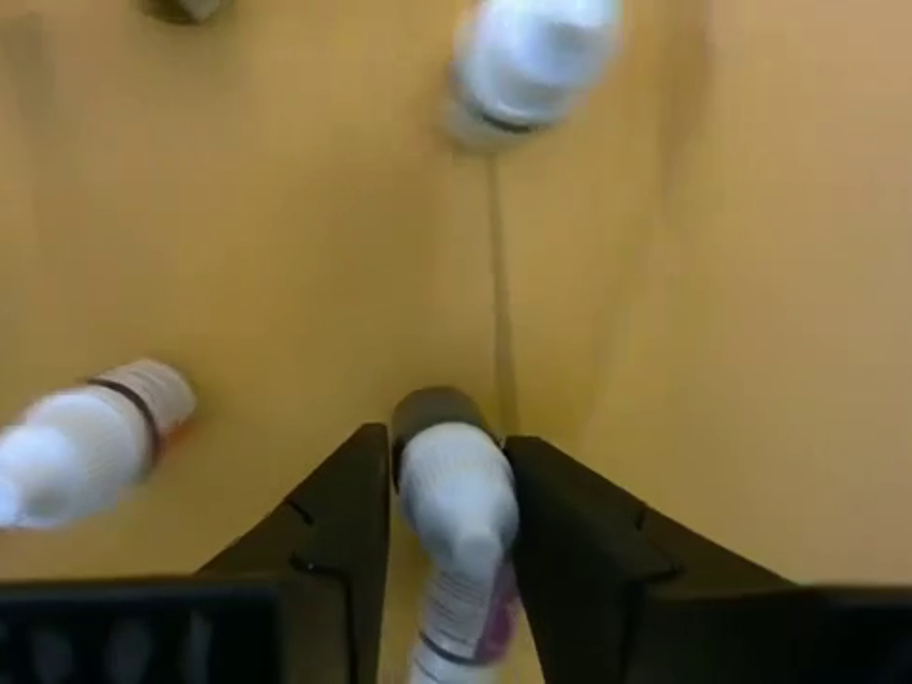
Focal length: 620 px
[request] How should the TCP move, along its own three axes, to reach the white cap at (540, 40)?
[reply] right by 11 mm, up by 67 mm, forward by 2 mm
